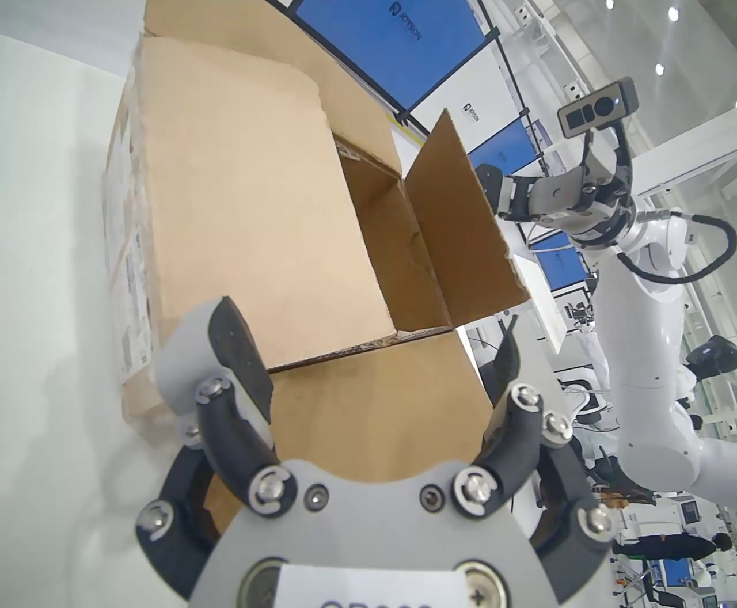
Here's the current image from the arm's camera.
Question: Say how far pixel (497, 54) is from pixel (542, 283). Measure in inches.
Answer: Around 90.0 in.

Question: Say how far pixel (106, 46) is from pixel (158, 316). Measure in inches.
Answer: Around 57.2 in.

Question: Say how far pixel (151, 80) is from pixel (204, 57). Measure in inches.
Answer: Around 2.0 in.

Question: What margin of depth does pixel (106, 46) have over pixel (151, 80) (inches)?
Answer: It's 27.6 in farther away.

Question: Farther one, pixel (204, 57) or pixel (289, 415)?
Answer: That's pixel (204, 57).

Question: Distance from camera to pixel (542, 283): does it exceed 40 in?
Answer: Yes

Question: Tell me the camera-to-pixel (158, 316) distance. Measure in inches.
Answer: Roughly 4.8 in from the viewpoint.

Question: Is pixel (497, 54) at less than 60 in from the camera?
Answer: No

